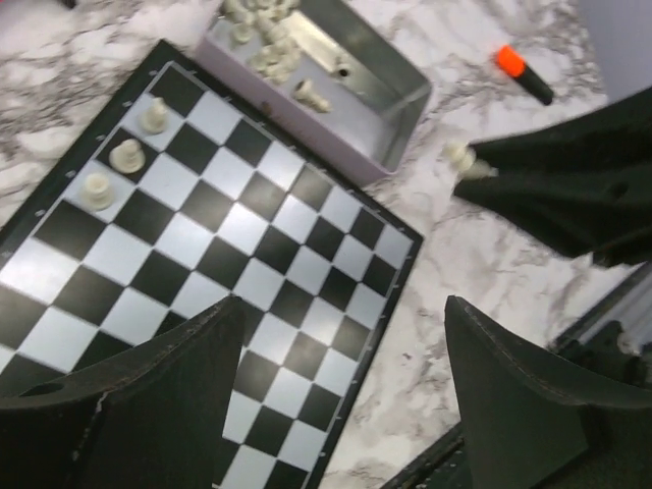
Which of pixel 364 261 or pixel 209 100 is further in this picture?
pixel 364 261

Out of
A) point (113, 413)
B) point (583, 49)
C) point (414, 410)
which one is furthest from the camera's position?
point (583, 49)

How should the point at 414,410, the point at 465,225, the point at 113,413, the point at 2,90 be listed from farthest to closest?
the point at 465,225, the point at 414,410, the point at 2,90, the point at 113,413

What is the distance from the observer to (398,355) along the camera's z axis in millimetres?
425

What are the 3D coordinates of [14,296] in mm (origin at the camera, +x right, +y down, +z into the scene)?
(-190, 32, 286)

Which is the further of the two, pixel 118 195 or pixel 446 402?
pixel 446 402

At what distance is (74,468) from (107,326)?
0.870 ft

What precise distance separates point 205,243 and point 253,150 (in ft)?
0.284

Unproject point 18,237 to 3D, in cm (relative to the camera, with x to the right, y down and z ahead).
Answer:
(-19.0, -0.4, 29.0)

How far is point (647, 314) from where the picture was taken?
624 millimetres

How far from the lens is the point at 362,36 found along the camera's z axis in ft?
1.342

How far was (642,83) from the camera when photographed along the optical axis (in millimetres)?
631

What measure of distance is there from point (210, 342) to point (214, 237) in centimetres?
23.4

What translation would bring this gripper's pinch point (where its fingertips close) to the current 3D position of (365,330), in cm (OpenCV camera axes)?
(3.0, 5.6, 24.4)

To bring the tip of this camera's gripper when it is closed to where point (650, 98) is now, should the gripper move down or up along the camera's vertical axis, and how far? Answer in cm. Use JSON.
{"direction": "up", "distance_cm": 8.8}

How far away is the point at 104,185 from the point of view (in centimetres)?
29.8

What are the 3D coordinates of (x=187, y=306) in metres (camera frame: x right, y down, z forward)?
(-0.099, 0.045, 0.329)

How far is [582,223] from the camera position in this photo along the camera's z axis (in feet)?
0.712

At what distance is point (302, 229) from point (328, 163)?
70mm

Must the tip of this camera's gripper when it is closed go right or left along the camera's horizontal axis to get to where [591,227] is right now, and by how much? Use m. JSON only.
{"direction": "right", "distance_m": 0.131}

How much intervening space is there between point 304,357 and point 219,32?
28.0 cm

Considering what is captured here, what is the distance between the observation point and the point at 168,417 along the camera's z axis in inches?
3.66

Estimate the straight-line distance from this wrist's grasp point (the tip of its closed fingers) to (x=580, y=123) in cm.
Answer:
16.1

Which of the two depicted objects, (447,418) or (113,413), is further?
(447,418)

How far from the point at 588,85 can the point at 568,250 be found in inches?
20.87

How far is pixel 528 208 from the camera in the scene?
0.228 m

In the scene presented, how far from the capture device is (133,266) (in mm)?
317
